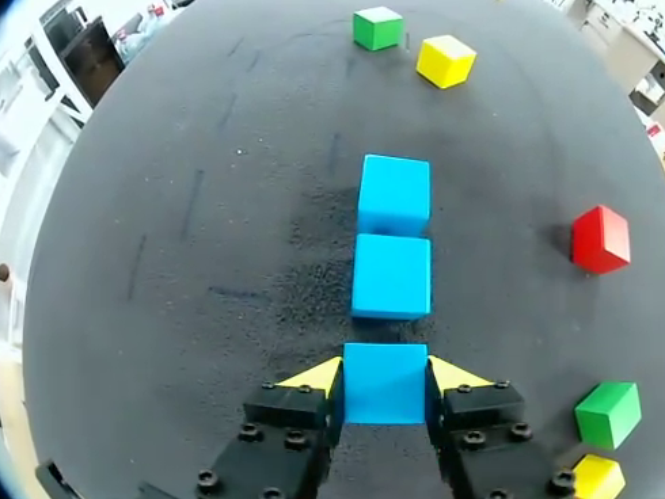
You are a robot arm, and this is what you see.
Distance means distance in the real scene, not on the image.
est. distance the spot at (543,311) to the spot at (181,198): 22.5 centimeters.
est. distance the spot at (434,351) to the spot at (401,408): 4.4 centimeters.
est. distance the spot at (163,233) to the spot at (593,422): 27.3 centimeters.
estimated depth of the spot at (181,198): 16.1 centimeters.
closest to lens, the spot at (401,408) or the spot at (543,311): The spot at (401,408).
